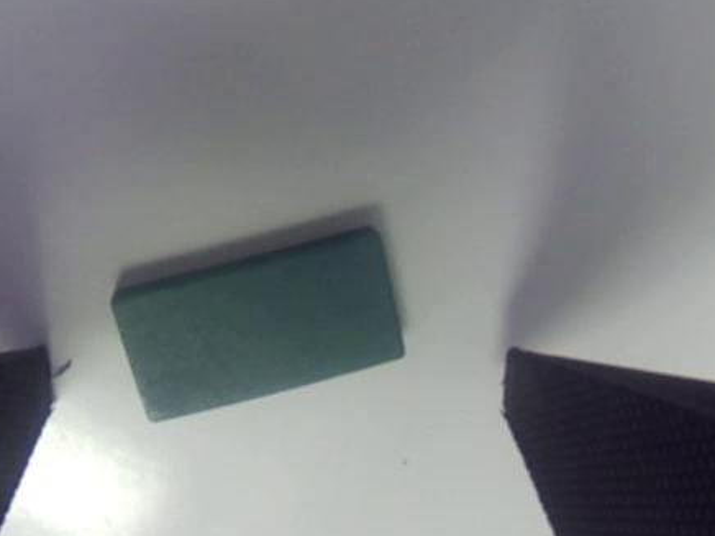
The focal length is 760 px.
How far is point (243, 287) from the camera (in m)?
0.112
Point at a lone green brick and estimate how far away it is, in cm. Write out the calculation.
Location: (256, 320)
Endpoints: (128, 359), (392, 291)
Size in the image = sqrt((392 - 128)^2 + (359 - 291)^2) = 273 px
Physical size: about 4.2 cm
Distance = focal length * physical size / size in the image = 760 * 4.2 / 273 = 11.7 cm
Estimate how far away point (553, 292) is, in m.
0.124
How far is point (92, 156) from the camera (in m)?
0.112
